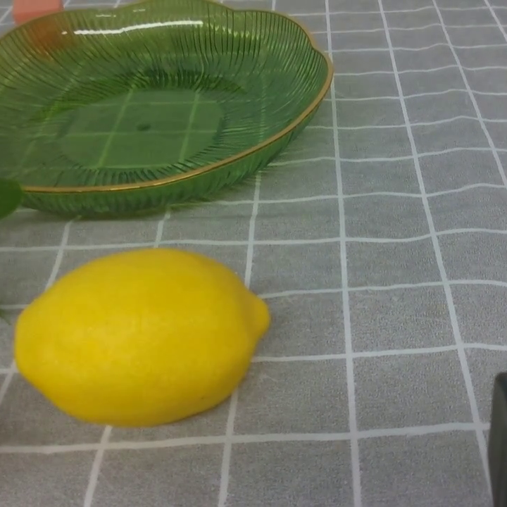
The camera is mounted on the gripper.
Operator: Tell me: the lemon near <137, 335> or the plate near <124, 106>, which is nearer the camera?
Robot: lemon
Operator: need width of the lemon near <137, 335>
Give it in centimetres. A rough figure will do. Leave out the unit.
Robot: 9
